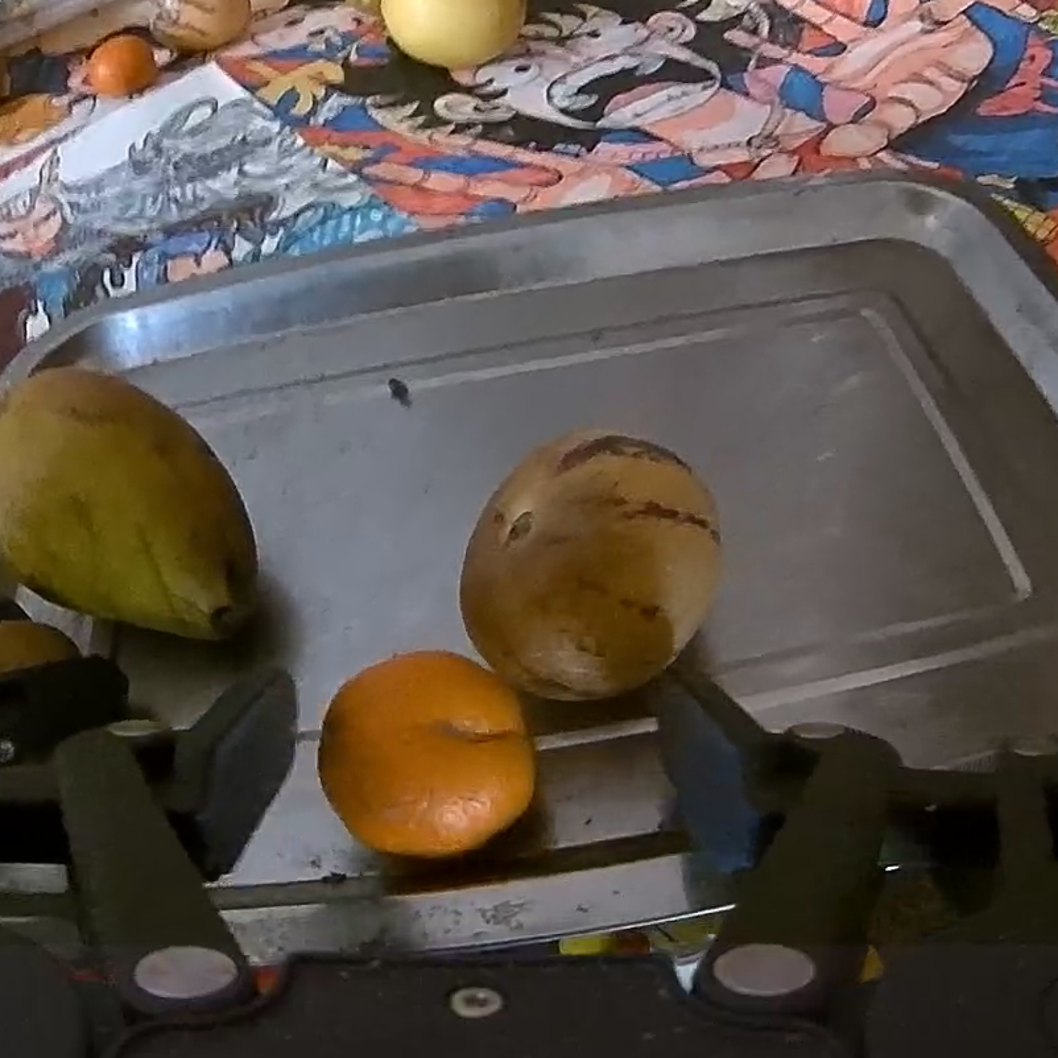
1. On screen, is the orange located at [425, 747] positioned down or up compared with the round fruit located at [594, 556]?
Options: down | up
down
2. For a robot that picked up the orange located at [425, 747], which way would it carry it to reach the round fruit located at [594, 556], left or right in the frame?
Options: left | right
right
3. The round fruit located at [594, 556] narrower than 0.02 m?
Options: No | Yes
No
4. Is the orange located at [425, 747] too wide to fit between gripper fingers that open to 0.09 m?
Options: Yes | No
No
